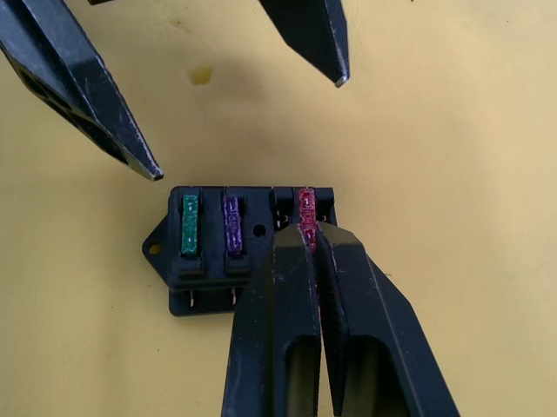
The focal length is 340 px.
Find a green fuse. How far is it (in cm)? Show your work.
Position in the image: (190, 201)
Edges: (189, 254), (190, 196)
Size in pixels = sqrt((190 - 189)^2 + (254 - 196)^2) = 58 px
Physical size ≈ 2.1 cm
Distance from the camera = focal length * physical size / size in pixels = 340 * 2.1 / 58 = 12.3 cm
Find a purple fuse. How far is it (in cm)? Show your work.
Position in the image: (231, 203)
Edges: (230, 197), (235, 255)
Size in pixels = sqrt((235 - 230)^2 + (255 - 197)^2) = 58 px
Physical size ≈ 2.1 cm
Distance from the camera = focal length * physical size / size in pixels = 340 * 2.1 / 58 = 12.3 cm
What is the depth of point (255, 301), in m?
0.066
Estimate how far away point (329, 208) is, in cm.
14.0
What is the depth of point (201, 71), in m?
0.163
